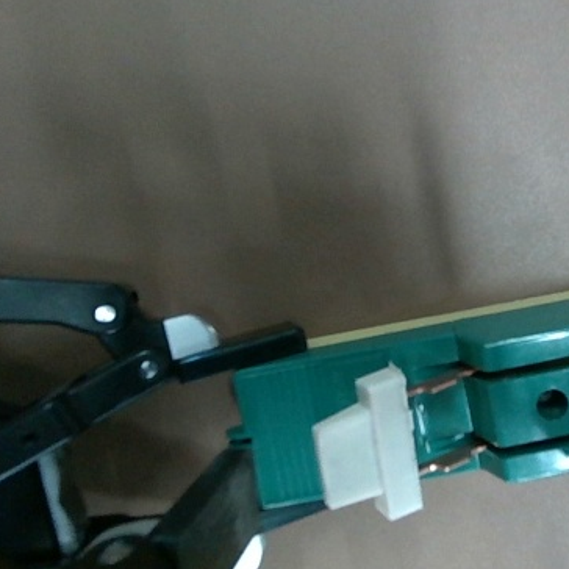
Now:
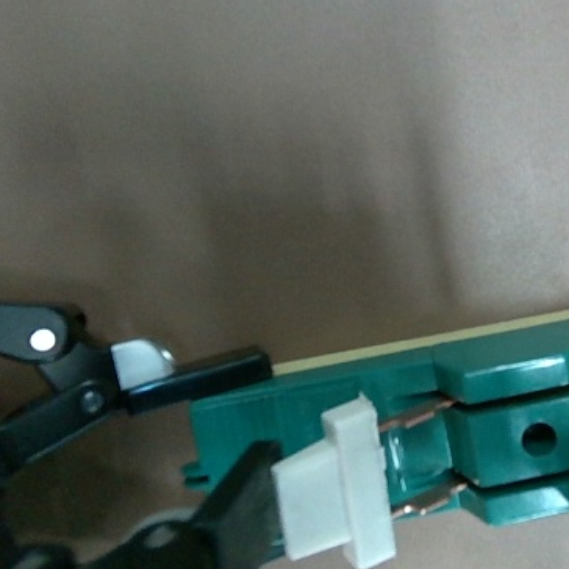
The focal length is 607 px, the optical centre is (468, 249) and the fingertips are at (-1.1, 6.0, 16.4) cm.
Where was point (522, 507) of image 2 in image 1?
[537, 466]
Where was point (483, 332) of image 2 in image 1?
[501, 309]
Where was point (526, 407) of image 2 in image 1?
[540, 375]
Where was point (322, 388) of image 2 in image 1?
[355, 359]
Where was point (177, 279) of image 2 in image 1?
[217, 259]
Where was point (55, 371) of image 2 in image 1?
[116, 342]
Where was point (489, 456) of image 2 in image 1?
[507, 419]
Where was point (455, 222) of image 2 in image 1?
[474, 207]
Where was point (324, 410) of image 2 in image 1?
[357, 377]
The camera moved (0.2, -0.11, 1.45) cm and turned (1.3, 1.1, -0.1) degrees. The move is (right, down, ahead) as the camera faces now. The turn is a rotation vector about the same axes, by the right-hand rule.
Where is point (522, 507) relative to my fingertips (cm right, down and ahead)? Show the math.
In image 1: (537, 466)
Lens distortion: small
With the camera's turn undone = (537, 466) rotated by (-1.3, -1.1, 0.1) degrees = (525, 481)
Disparity in y = 481 − 507 = -26 px
Pixels from centre = 481 − 249 = 232 px
Depth = (focal length × move down − pixels from centre × move ahead) ÷ disparity = (607 × (-0.11) − 232 × 1.45) ÷ (-26) = (-66.77 − 336.4) ÷ (-26) = -403.17 ÷ (-26) = 15.5 cm
Right of the camera = (x − centre x) × depth ÷ focal length = (522 − 468) × 15.5 ÷ 607 = 1.4 cm
Down from the camera = (y − centre y) × depth ÷ focal length = (507 − 249) × 15.5 ÷ 607 = 6.6 cm
Offset = (right, down, depth) − fingertips = (1.4, 6.6, 15.5) − (-1.1, 6.0, 16.4) = (2.5, 0.6, -0.9) cm
Would the fingertips close on that exact spot? maybe
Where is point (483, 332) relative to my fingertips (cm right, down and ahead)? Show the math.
In image 1: (501, 309)
Lens distortion: small
With the camera's turn undone = (501, 309) rotated by (-1.3, -1.1, 0.1) degrees = (489, 323)
Disparity in y = 323 − 332 = -9 px, too small to triangulate
Depth ≈ 18.6 cm
Right of the camera = (x − centre x) × depth ÷ focal length = (483 − 468) × 18.6 ÷ 607 = 0.5 cm
Down from the camera = (y − centre y) × depth ÷ focal length = (332 − 249) × 18.6 ÷ 607 = 2.5 cm
Offset = (right, down, depth) − fingertips = (0.5, 2.5, 18.6) − (-1.1, 6.0, 16.4) = (1.6, -3.5, 2.2) cm
Would the fingertips close on that exact spot? no
